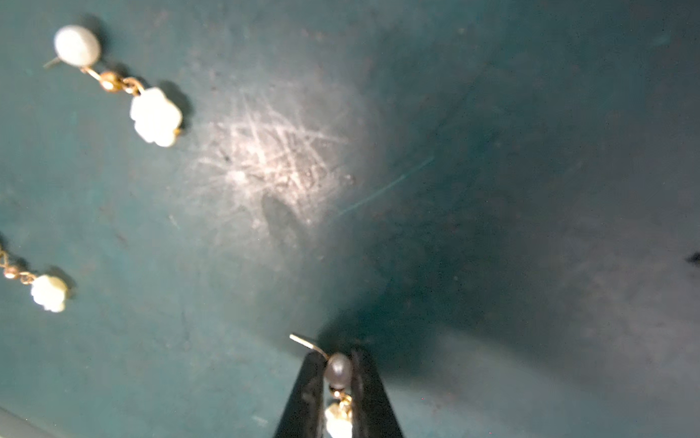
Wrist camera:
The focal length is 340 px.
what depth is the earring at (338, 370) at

Around 9.8 centimeters.

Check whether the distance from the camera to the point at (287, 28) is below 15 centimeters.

yes

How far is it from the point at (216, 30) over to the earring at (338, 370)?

They're about 8.5 centimeters apart.

